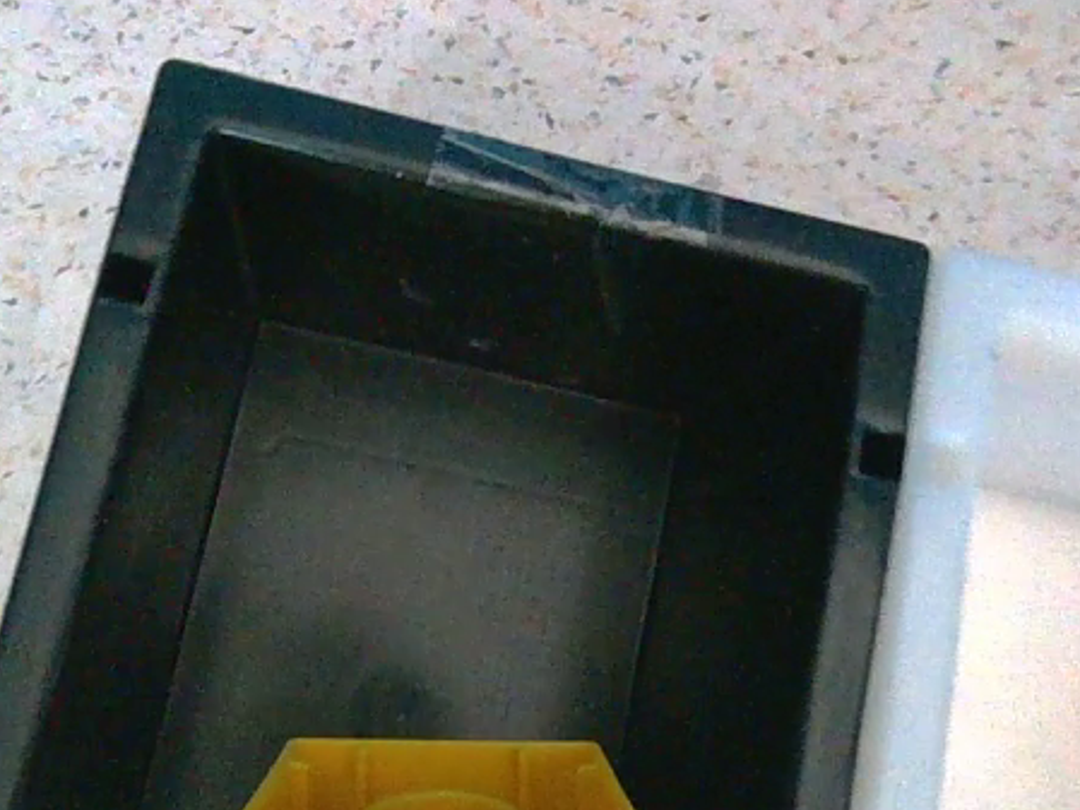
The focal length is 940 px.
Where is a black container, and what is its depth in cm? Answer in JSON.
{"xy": [460, 433], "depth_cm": 20.8}
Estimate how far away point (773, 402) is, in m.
0.16
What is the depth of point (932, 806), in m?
0.13
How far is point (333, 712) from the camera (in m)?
0.20
